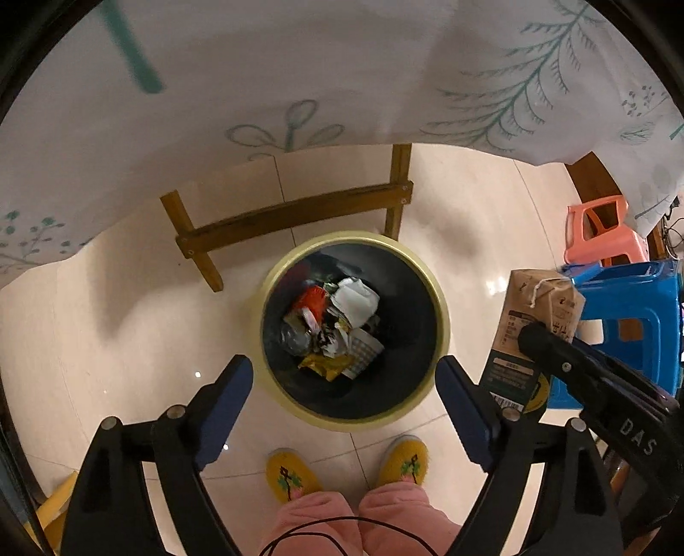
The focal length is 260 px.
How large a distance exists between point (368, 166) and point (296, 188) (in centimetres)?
19.1

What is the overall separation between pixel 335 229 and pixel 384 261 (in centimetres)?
23.6

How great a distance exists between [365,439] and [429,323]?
0.340 meters

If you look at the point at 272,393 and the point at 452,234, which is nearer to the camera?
the point at 272,393

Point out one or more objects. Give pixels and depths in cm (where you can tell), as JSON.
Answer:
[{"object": "carton", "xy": [514, 344]}, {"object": "orange stool", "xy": [599, 231]}, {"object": "round trash bin", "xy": [440, 317], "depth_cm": 30.6}, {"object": "blue stool", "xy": [633, 317]}, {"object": "white leaf-print cloth", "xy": [299, 77]}]

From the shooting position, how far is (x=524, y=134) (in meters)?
0.086

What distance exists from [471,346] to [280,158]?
65.5cm

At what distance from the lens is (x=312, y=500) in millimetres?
387

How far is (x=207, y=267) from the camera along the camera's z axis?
1.435 ft

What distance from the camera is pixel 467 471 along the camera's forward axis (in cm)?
52.1

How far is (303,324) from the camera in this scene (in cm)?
42.0

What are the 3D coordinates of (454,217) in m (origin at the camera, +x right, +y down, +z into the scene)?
(0.289, -0.184, 0.614)

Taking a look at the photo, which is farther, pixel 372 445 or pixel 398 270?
pixel 372 445

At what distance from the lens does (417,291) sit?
34.1 centimetres

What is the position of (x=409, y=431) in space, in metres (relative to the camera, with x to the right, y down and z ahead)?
(0.155, 0.322, 0.523)

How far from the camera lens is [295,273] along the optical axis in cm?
35.0

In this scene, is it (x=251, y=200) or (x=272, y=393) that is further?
(x=251, y=200)

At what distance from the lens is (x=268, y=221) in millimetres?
390
